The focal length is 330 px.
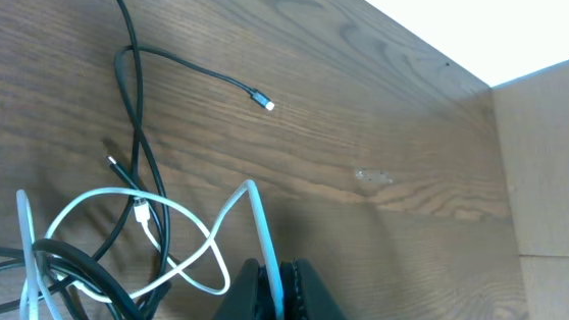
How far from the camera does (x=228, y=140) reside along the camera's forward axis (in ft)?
1.11

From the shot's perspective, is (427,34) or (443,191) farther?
(427,34)

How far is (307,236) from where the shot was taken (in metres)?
0.38

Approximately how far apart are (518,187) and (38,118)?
0.91 metres

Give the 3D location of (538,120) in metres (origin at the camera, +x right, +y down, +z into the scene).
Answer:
(0.583, -0.090, 0.765)

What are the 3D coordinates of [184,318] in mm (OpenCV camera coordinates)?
(-84, 133, 274)

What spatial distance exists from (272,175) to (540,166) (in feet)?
2.31

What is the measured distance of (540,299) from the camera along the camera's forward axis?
70.9 cm

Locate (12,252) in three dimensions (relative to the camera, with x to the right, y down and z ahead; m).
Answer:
(-0.181, 0.062, 0.214)

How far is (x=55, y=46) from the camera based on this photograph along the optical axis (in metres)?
0.26

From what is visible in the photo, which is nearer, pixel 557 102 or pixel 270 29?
pixel 270 29

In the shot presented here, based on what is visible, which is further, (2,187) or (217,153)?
(217,153)

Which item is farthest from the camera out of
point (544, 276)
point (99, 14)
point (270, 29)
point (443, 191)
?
point (544, 276)

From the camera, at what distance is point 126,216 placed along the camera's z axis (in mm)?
259

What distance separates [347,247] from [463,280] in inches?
11.82

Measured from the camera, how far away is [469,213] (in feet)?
2.11

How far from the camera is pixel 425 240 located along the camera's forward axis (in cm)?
52.7

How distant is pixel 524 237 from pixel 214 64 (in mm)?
785

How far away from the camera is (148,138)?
28.7cm

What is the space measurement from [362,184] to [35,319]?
0.37m

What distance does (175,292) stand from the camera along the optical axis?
0.27 meters

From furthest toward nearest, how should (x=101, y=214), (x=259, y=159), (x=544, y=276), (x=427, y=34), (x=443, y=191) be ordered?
(x=544, y=276)
(x=427, y=34)
(x=443, y=191)
(x=259, y=159)
(x=101, y=214)

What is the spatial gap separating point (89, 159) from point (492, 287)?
0.71 metres
